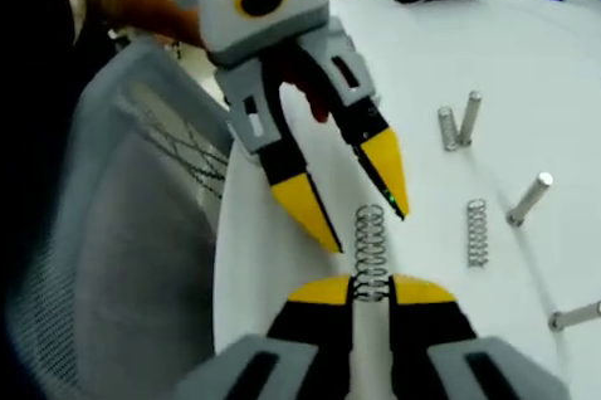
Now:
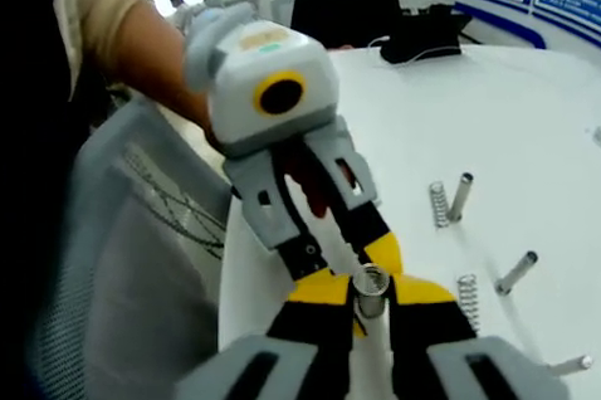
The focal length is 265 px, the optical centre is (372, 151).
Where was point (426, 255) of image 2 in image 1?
[433, 178]
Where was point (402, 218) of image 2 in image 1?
[409, 138]
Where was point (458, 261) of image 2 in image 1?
[467, 185]
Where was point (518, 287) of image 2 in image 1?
[530, 215]
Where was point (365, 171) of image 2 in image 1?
[362, 68]
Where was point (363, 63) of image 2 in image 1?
[373, 3]
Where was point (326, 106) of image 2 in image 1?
[315, 7]
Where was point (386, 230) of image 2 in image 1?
[385, 126]
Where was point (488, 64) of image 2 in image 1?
[502, 8]
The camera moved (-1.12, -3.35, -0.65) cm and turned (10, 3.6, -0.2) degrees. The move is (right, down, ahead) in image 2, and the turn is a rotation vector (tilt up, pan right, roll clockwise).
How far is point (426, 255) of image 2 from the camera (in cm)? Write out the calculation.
Match in image 1: (433, 178)
Lens distortion: too large to triangulate
Depth: about 22.7 cm
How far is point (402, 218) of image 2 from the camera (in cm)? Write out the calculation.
Match in image 1: (409, 138)
Lens distortion: small
Corrected for the turn = (409, 138) rotated by (-10, -3.6, 0.2) degrees = (392, 184)
Parallax in y = 184 - 218 = -34 px
Pixels from centre = 184 - 151 = 33 px
Depth = (focal length * move down - pixels from centre * move ahead) / parallax = (265 * (-3.35) - 33 * (-0.65)) / (-34) = (-887.75 - (-21.45)) / (-34) = -866.3 / (-34) = 25.5 cm
